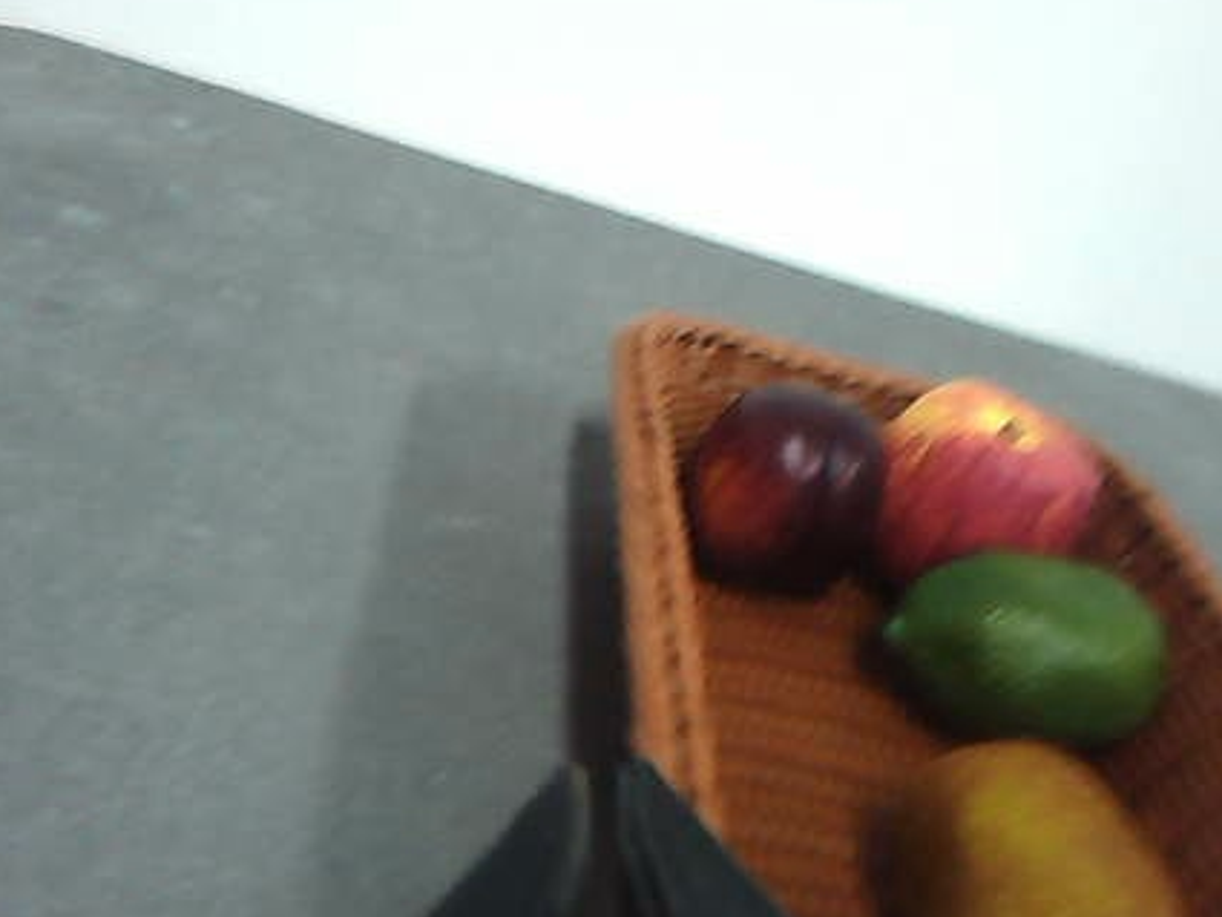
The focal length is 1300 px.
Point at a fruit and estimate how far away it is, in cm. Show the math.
Pixel: (1033, 909)
Edges: (887, 894), (1177, 894)
Size in the image = 1177 - 887 = 290 px
Physical size ≈ 6.3 cm
Distance from the camera = focal length × physical size / size in the image = 1300 × 6.3 / 290 = 28.2 cm
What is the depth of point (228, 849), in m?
0.28
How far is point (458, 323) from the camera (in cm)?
54.7
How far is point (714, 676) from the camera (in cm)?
37.4
